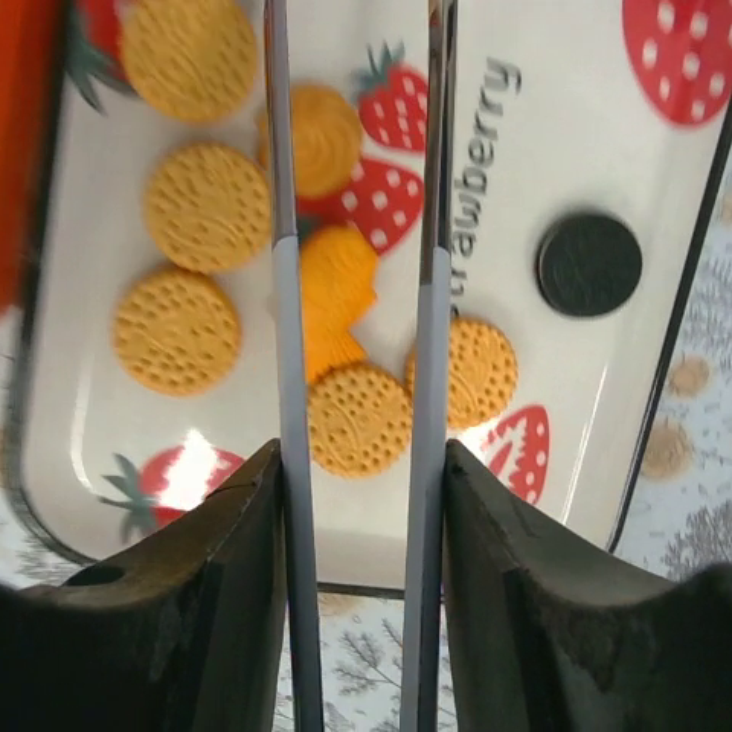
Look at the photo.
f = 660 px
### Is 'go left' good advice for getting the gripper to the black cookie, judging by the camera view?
no

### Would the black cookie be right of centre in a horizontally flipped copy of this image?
no

